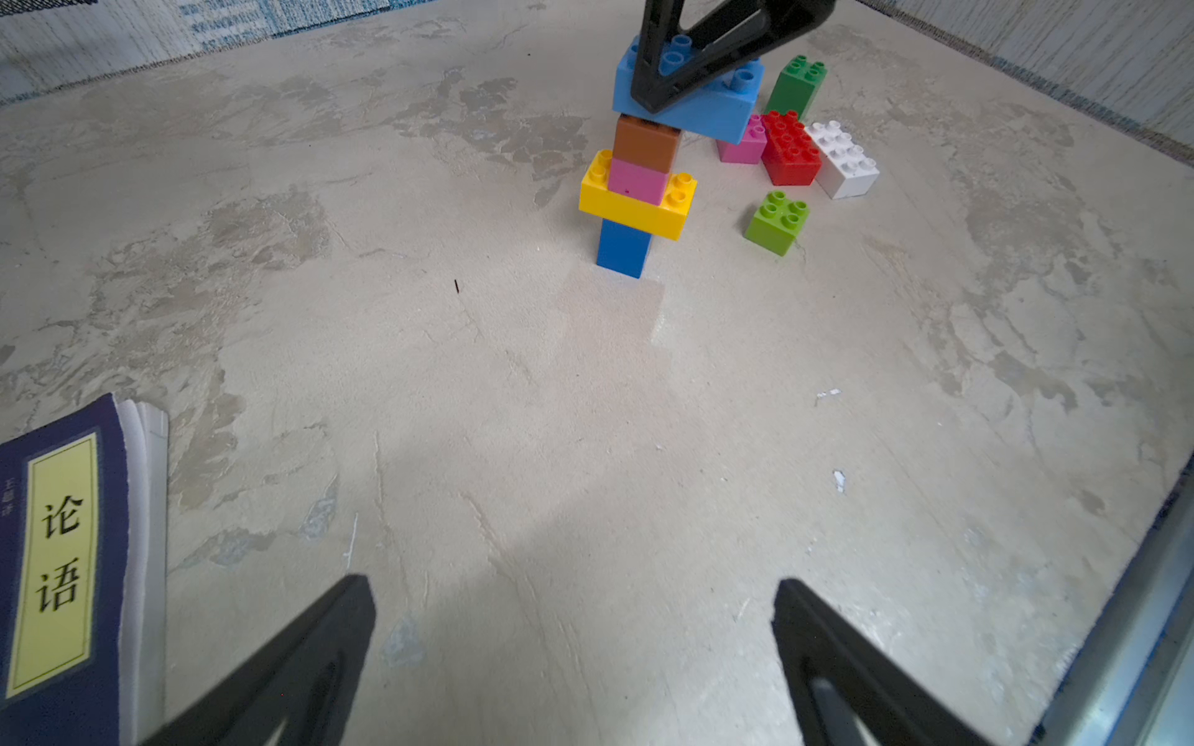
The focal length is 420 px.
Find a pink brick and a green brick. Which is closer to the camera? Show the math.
Pink brick: pixel (640, 182), depth ≈ 22.9 cm
Green brick: pixel (781, 216), depth ≈ 29.1 cm
Depths: 22.9 < 29.1
Answer: pink brick
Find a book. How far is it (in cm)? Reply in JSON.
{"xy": [81, 470], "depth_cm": 18.6}
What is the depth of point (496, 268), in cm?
27.6
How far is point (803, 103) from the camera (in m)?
0.355
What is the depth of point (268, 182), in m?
0.310
